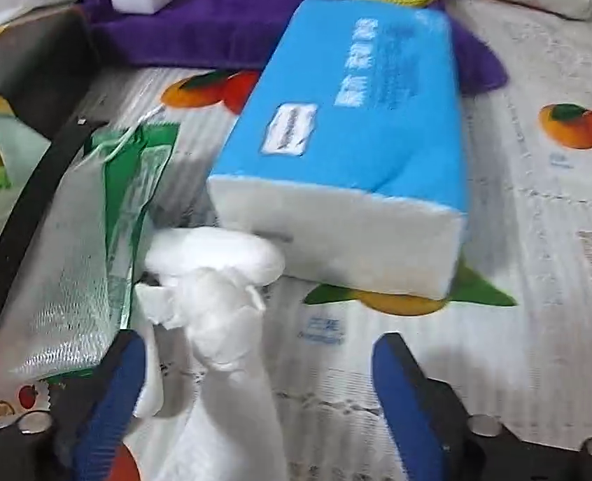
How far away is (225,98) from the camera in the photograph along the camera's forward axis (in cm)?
26.4

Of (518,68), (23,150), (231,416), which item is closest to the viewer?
(231,416)

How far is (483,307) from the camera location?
164 mm

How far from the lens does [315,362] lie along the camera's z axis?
0.510 feet

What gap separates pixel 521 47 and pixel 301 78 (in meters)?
0.241

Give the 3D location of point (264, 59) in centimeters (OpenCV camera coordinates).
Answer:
(-1.9, -12.1, 27.0)

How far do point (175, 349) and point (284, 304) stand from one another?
0.153 ft

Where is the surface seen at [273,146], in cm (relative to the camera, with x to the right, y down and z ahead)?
(-0.8, -3.2, 14.4)

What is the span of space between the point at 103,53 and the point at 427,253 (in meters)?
0.285

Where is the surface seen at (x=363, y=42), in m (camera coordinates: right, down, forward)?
(0.032, -0.090, 0.182)

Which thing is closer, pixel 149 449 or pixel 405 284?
pixel 149 449

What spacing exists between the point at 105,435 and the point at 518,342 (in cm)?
14.9

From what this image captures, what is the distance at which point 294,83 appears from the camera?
166 millimetres

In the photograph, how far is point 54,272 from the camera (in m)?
0.157

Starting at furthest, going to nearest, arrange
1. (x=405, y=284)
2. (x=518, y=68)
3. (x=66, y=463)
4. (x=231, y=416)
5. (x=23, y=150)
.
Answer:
(x=518, y=68)
(x=23, y=150)
(x=405, y=284)
(x=231, y=416)
(x=66, y=463)

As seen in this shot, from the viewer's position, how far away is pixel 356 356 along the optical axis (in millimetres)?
156

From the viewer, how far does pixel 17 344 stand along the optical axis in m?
0.142

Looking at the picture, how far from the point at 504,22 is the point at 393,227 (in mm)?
312

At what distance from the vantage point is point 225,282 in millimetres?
134

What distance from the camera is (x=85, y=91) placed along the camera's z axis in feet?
0.918

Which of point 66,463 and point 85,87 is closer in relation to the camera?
point 66,463

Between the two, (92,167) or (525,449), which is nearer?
(525,449)

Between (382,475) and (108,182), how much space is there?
15.9 centimetres
